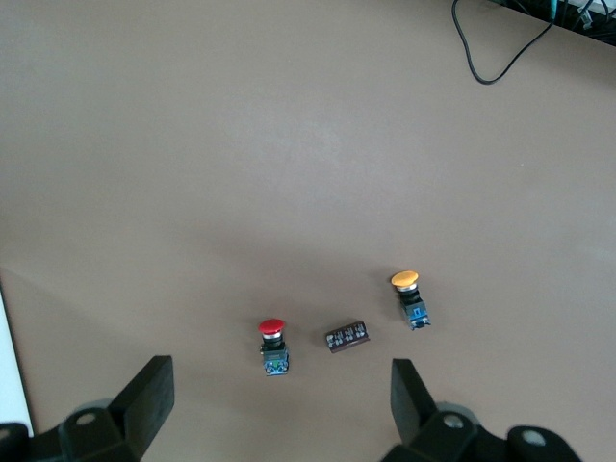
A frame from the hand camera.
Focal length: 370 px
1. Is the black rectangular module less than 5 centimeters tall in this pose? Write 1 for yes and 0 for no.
1
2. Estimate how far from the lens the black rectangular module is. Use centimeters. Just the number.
55.1
